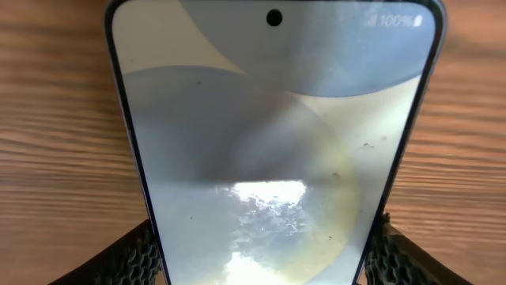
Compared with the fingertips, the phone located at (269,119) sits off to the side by 0.5 centimetres to the right.
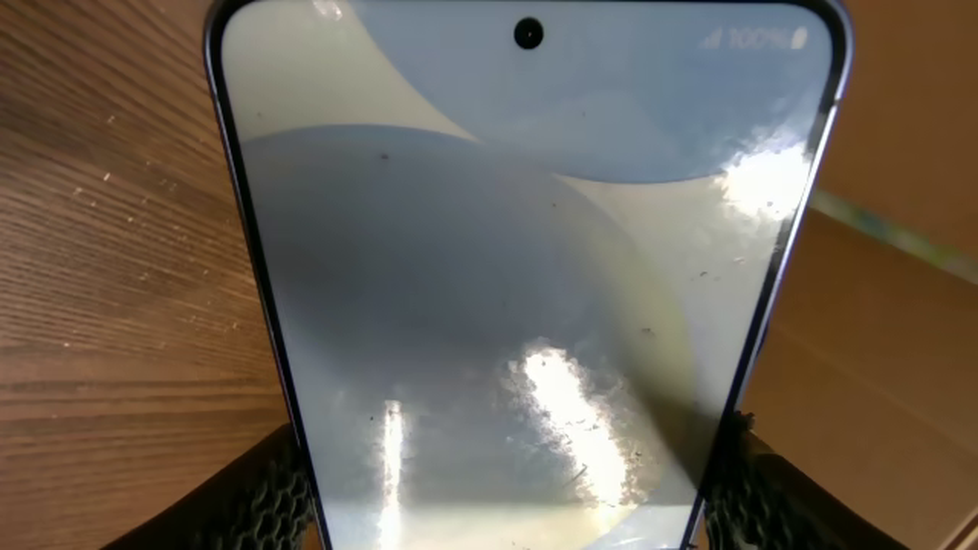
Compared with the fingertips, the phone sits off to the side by 0.7 centimetres to the right.
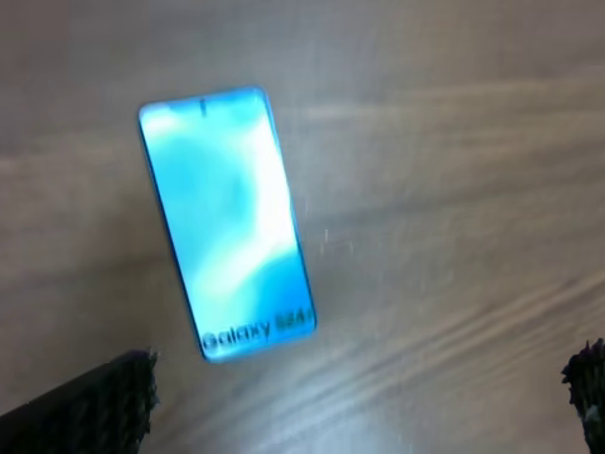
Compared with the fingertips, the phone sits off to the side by 7.4 centimetres to the left.
